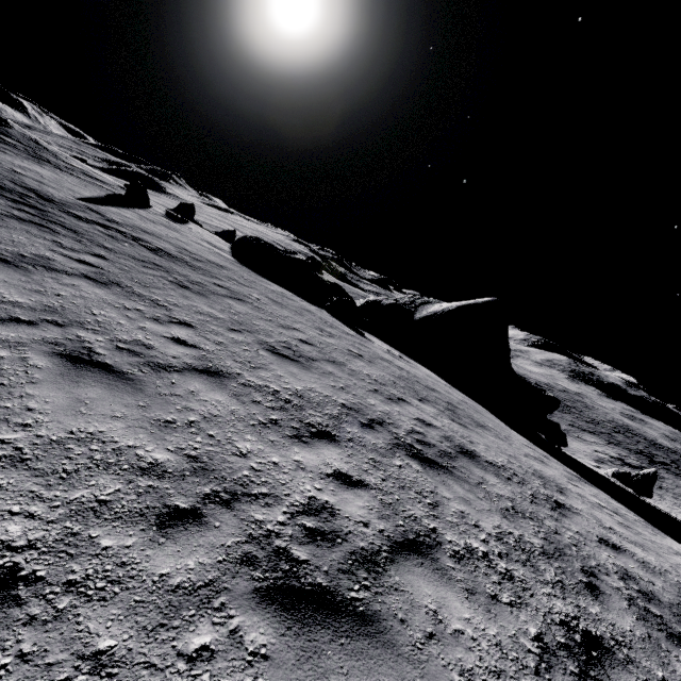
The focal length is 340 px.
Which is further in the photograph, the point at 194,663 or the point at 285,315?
the point at 285,315

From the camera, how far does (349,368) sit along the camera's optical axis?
31.8ft

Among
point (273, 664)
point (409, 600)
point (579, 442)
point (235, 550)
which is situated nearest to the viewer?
point (273, 664)

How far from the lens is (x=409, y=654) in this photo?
9.40 feet

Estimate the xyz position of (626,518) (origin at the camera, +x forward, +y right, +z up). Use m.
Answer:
(9.52, 7.98, -4.98)

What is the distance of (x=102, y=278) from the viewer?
26.0ft

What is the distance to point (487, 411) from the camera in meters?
15.7

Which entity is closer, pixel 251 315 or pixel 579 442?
pixel 251 315

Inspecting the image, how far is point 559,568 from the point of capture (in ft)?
16.7

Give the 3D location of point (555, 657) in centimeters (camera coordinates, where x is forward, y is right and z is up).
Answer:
(352, 223, -327)

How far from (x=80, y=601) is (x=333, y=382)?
610 centimetres

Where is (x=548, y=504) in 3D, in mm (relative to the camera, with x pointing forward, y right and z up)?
(7172, 4382, -3463)

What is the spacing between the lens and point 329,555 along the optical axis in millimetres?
3449

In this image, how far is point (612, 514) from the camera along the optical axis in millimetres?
9164

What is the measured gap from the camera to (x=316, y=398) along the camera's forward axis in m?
6.87

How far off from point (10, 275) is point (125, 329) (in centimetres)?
232

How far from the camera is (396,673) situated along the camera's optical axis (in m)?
2.69

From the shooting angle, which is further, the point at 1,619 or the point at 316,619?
the point at 316,619

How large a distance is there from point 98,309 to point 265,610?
604cm

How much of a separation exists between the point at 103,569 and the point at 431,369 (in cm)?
1888

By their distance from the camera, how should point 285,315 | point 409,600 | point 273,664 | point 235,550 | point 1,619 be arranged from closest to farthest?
point 1,619, point 273,664, point 235,550, point 409,600, point 285,315

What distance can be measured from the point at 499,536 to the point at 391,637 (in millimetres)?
3030

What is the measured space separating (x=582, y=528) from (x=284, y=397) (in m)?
6.50
